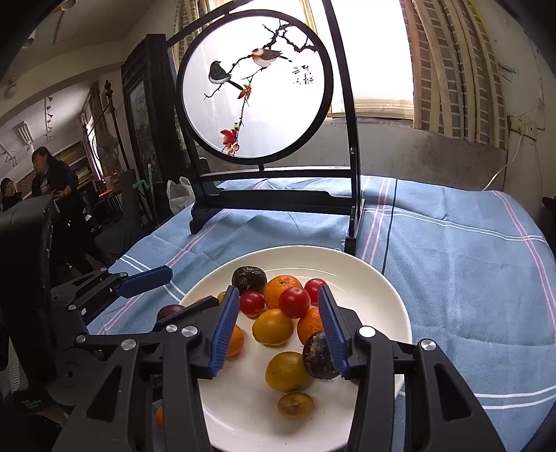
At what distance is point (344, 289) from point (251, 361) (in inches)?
5.28

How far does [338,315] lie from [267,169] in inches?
13.08

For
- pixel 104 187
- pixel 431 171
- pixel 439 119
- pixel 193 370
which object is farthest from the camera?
pixel 104 187

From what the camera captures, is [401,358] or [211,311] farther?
[211,311]

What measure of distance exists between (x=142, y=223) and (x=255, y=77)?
1939mm

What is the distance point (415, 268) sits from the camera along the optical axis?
25.3 centimetres

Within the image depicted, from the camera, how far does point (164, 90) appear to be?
1.072m

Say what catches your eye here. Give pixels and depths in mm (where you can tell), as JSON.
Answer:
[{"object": "plate", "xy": [379, 296], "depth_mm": 206}, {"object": "red tomato", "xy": [294, 301], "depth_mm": 188}, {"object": "blue cloth", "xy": [452, 278], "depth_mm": 217}, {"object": "plum", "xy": [169, 310]}, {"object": "bird screen", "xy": [255, 87], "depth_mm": 288}, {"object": "oranges", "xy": [273, 327], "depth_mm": 186}]

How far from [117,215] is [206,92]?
3.413 meters

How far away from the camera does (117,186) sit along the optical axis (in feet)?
7.025

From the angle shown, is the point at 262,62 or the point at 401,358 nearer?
the point at 401,358

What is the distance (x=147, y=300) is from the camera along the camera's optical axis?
0.891 feet

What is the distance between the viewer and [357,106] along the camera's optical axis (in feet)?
2.637

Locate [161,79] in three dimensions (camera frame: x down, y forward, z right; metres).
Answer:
(-1.102, 1.021, -0.824)

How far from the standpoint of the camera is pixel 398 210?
37.3 cm

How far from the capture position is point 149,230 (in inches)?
67.03

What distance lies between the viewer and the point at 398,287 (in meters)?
0.237

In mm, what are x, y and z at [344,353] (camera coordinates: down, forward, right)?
(42, 67, 24)
